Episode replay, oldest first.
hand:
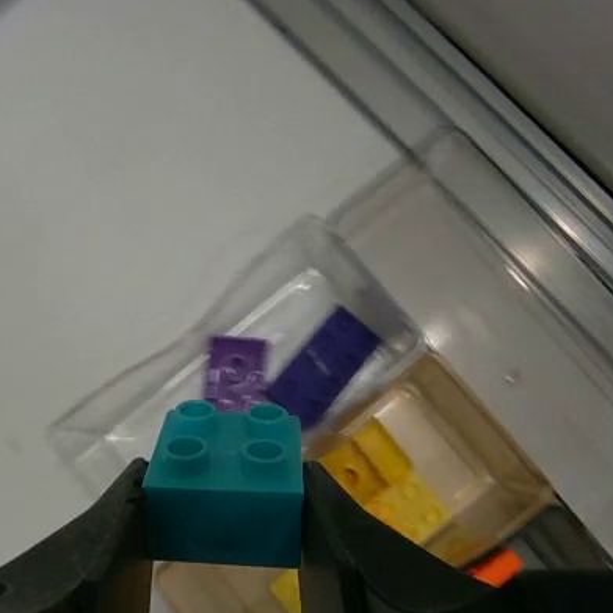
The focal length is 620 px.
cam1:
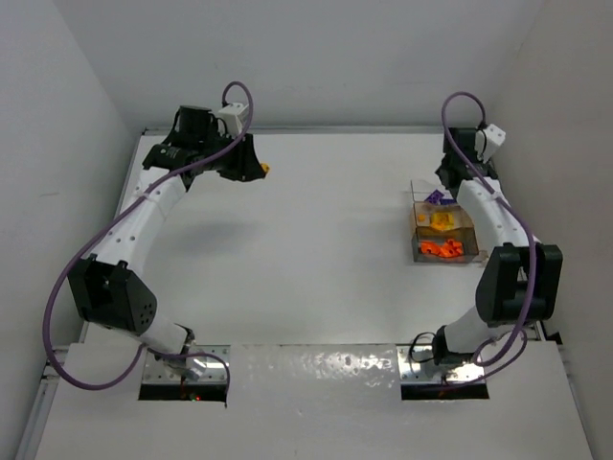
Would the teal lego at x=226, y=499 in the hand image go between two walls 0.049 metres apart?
Yep.
